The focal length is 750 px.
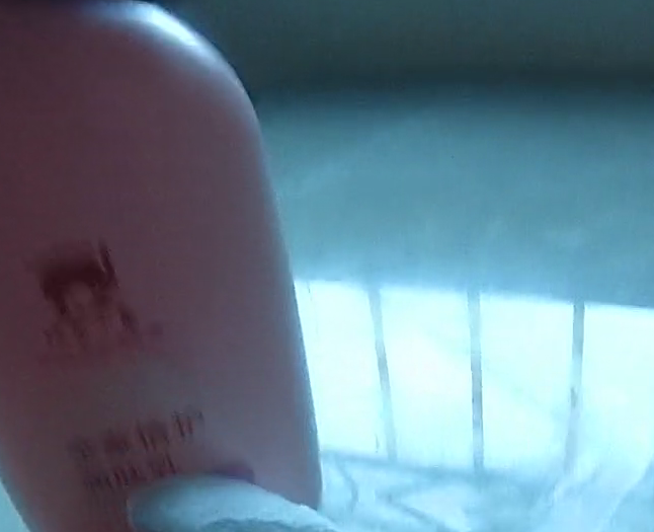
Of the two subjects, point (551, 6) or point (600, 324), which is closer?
point (600, 324)

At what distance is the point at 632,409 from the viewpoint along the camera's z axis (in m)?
0.294

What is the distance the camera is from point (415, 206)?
493 millimetres

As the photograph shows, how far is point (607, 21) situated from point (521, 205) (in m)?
0.334

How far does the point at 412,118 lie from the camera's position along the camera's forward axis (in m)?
0.661

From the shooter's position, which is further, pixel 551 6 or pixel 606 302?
pixel 551 6

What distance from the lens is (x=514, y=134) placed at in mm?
589

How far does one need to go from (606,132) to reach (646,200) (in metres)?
0.128

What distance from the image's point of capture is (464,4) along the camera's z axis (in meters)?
0.743

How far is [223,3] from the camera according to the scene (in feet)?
2.744

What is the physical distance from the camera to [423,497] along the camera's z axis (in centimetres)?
27.0

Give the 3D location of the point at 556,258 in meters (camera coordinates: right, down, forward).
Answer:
(0.128, -0.006, 0.412)

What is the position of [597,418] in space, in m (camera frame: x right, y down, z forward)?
(0.112, 0.059, 0.293)

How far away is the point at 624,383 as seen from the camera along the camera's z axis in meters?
0.310

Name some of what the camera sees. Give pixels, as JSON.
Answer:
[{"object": "folded white tissue wad", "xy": [245, 526]}]

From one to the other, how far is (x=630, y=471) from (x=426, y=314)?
14.2 centimetres

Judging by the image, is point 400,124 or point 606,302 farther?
point 400,124

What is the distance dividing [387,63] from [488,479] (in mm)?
613
